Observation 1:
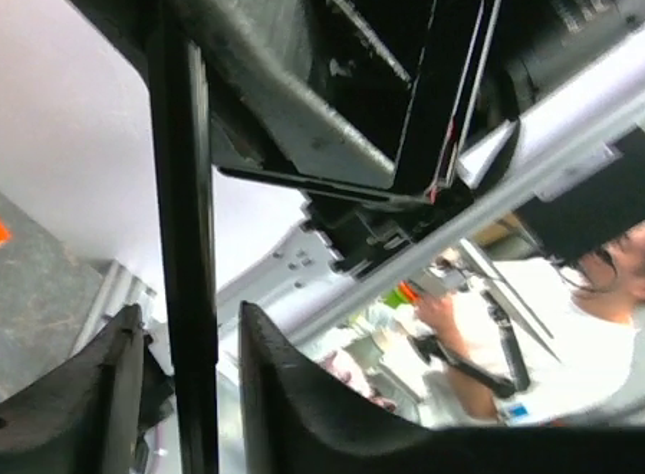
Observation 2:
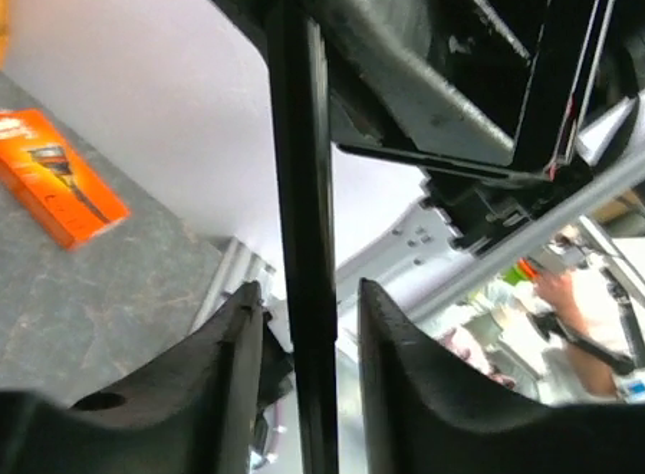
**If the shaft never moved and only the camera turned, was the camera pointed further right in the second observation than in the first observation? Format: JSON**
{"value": "no"}

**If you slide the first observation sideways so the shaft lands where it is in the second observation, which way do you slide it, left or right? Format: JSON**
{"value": "right"}

